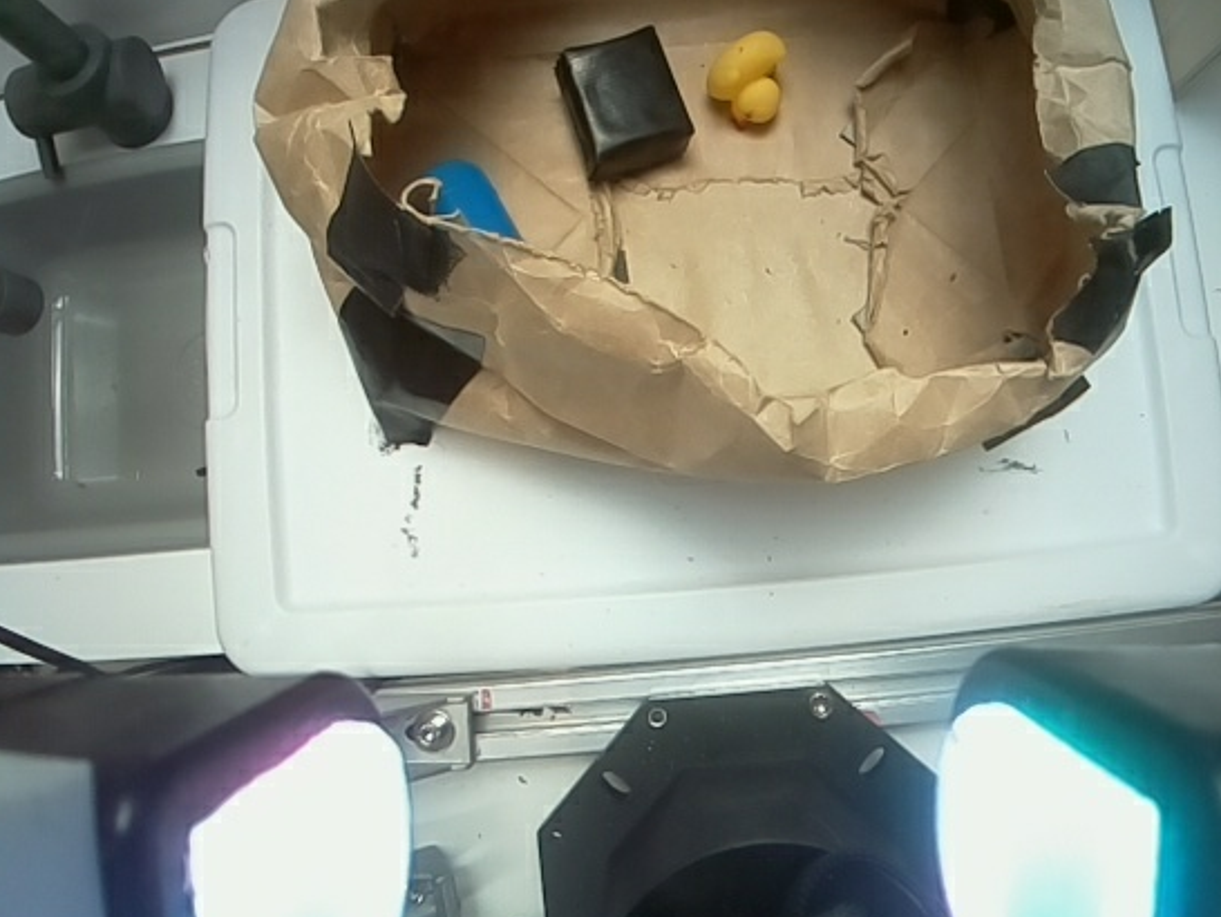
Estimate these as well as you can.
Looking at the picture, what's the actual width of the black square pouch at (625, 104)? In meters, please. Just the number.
0.043

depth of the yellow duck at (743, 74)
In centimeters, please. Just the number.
28.5

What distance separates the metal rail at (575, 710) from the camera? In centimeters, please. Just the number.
27.9

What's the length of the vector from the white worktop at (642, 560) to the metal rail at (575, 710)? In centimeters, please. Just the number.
6.2

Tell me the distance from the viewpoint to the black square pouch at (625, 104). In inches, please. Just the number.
11.0

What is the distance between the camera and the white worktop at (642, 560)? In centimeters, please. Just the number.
28.3

